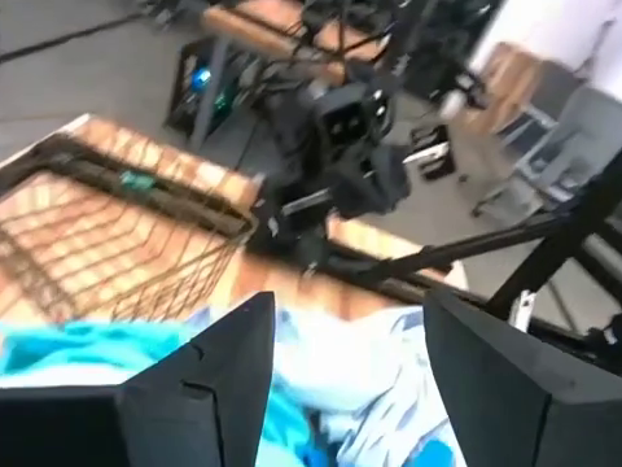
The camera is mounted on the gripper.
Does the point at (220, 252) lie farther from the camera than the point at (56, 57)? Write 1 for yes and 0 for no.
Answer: 0
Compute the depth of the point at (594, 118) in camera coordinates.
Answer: The scene depth at the point at (594, 118) is 271.2 centimetres.
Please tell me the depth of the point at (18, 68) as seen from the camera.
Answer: From where the picture was taken, the point at (18, 68) is about 249.2 centimetres away.
